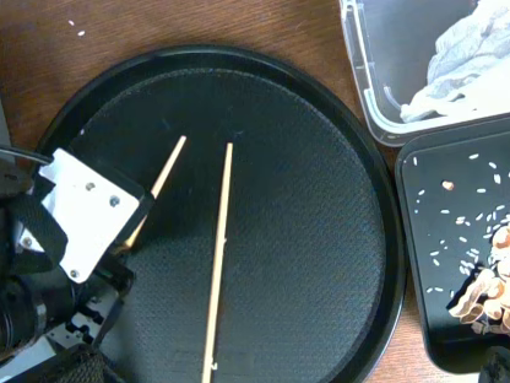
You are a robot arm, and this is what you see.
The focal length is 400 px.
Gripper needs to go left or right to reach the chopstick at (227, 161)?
Left.

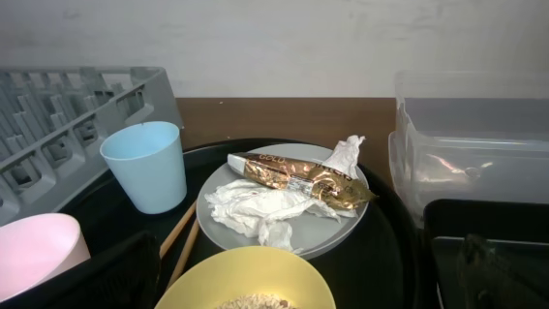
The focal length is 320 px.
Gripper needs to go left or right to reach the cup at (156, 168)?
Left.

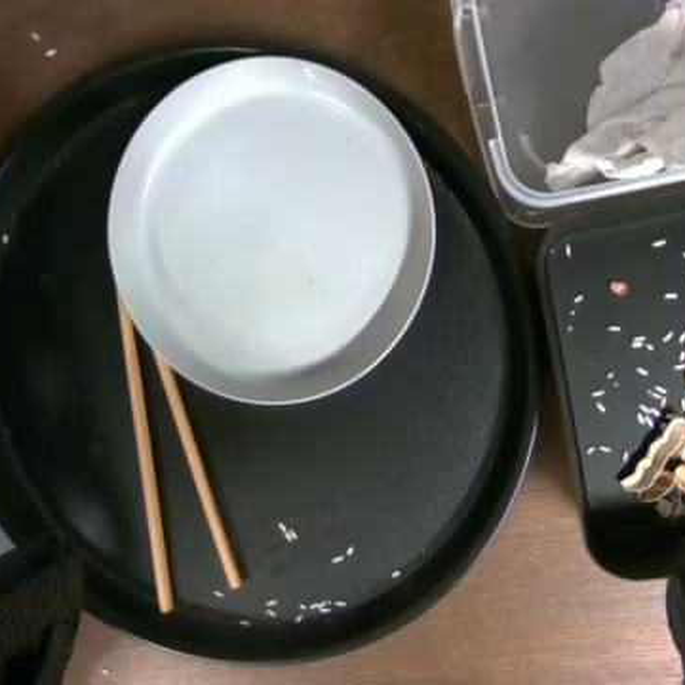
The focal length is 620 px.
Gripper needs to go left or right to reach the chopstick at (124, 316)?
Left.

